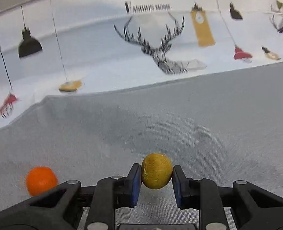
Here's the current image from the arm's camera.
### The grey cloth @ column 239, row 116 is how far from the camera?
26.8 cm

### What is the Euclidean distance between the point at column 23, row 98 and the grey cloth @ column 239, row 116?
38.4 cm

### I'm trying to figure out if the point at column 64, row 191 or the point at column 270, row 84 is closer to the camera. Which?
The point at column 64, row 191

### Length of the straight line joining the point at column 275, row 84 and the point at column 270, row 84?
1.6 cm

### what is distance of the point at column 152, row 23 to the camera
44.7 cm

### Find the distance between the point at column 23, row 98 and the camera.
34.5 cm

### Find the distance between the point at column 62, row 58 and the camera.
40.4 cm

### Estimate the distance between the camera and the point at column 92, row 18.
39.8 cm

